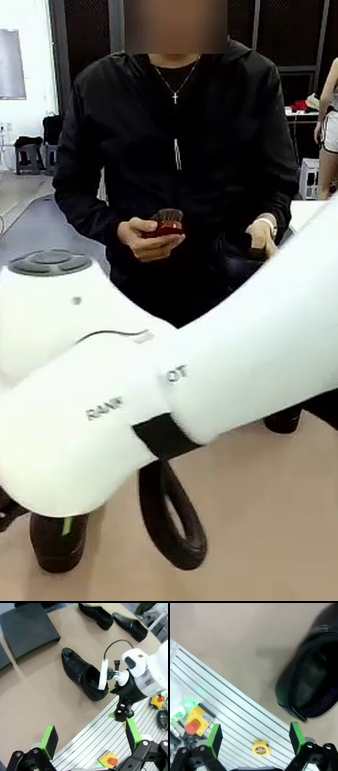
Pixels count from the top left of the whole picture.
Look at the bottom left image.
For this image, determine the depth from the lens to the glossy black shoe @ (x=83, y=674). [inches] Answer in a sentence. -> The glossy black shoe @ (x=83, y=674) appears at a camera distance of 18.3 inches.
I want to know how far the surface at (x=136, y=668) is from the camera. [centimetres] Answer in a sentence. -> The surface at (x=136, y=668) appears at a camera distance of 26.5 centimetres.
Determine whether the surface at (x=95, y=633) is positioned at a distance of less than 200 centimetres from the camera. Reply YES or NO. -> YES.
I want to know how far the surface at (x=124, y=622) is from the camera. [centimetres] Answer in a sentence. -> The surface at (x=124, y=622) has a depth from the camera of 70.6 centimetres.
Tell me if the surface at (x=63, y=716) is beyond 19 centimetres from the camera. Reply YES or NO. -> YES.
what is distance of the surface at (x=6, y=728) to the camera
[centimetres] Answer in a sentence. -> Seen from the camera, the surface at (x=6, y=728) lies at a depth of 40.2 centimetres.
